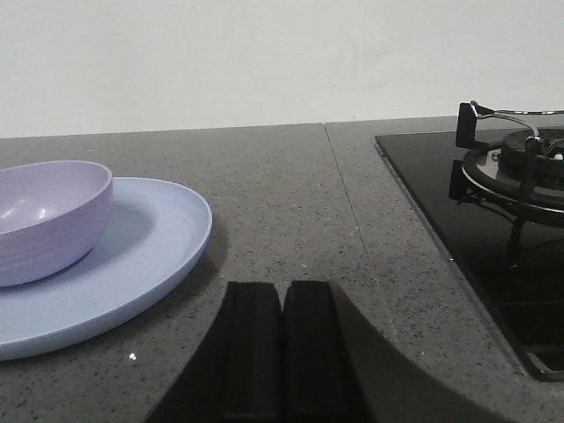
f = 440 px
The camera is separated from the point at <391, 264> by 31.5 centimetres.
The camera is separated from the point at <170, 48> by 63.4 centimetres.
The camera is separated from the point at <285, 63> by 64.4 centimetres.
